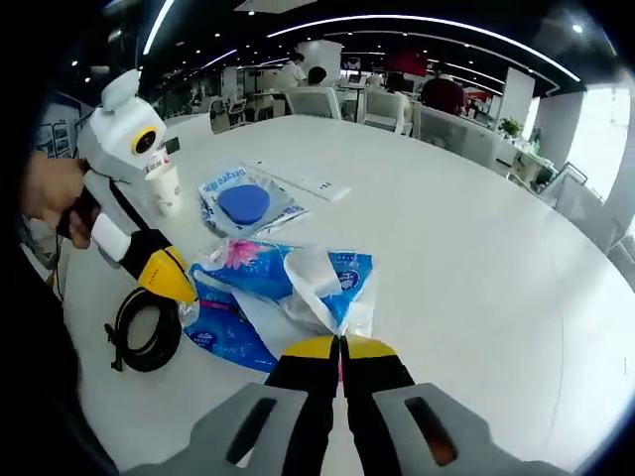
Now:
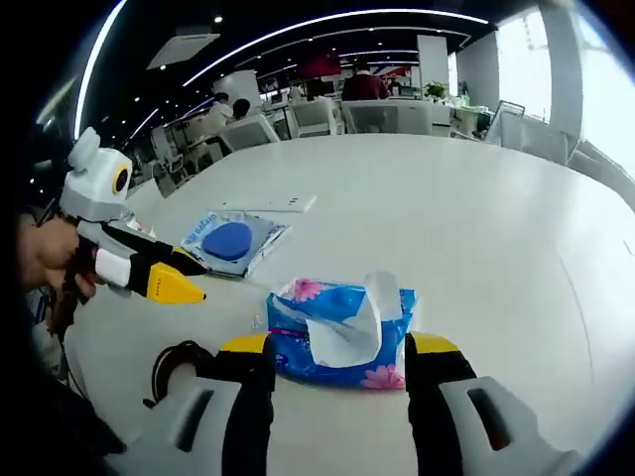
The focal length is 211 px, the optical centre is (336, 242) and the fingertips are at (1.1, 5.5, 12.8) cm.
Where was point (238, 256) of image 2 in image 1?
[246, 222]
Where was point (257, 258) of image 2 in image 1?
[262, 232]
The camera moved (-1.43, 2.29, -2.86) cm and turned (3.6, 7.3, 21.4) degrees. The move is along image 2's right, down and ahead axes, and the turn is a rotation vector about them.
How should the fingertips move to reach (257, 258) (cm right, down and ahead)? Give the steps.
Match in image 1: (262, 232)
Lens distortion: small
Without the rotation = (262, 232) rotated by (-3.6, -7.3, -21.4) degrees = (235, 279)
Parallax in x = 235 - 257 = -22 px
Pixels from centre = 235 - 336 = -101 px
Depth = (focal length × move right - pixels from centre × move ahead) / parallax = (211 × (-1.43) - (-101) × (-2.86)) / (-22) = (-301.73 - 288.86) / (-22) = -590.59 / (-22) = 26.8 cm
Right of the camera ≈ -10.6 cm
Down from the camera ≈ 2.2 cm
From the fingertips = (right, down, depth) - fingertips = (-10.6, 2.2, 26.8) - (1.1, 5.5, 12.8) = (-11.7, -3.3, 14.0) cm
If I closed now, would that point be between the fingertips? no
